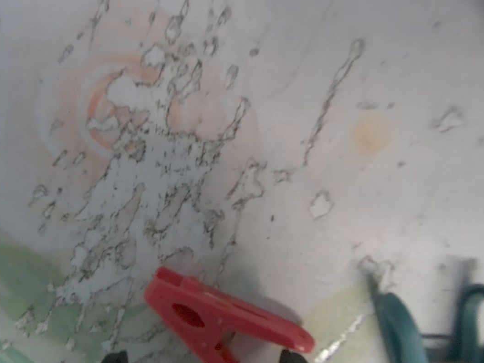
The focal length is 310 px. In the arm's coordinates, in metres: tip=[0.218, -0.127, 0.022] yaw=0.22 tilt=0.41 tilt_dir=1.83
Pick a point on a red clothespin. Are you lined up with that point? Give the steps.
Red clothespin: pixel (205, 315)
Going straight down, the gripper lands at: (204, 344)
Error right in the picture ≈ 0.000 m
Error up in the picture ≈ 0.010 m
Picture right, in the arm's axes = (cos(yaw), sin(yaw)) = (cos(0.22), sin(0.22)) = (0.976, 0.218)
Picture up, in the arm's axes = (-sin(yaw), cos(yaw)) = (-0.218, 0.976)
Move = error right · picture right + error up · picture up = 0.000 · (0.976, 0.218) + 0.010 · (-0.218, 0.976) = (-0.002, 0.010) m
New position = tip + move = (0.218, -0.127) + (-0.002, 0.010) = (0.216, -0.117) m
Distance to move = √((-0.002)² + 0.010²) = 0.010 m
Lined up (within 0.02 m)? 0.010 < 0.02, so yes
